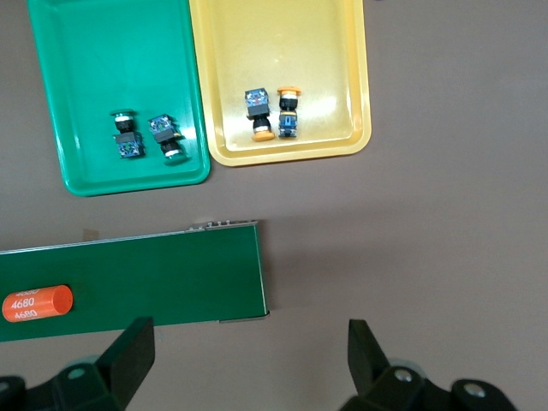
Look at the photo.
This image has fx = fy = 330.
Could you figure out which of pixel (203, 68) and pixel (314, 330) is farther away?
pixel (314, 330)
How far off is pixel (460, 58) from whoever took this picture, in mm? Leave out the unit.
537
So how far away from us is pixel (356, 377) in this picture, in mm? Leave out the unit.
132
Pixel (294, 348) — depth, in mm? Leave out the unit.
614
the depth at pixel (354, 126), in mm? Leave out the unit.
553
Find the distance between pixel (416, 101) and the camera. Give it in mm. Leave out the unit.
547
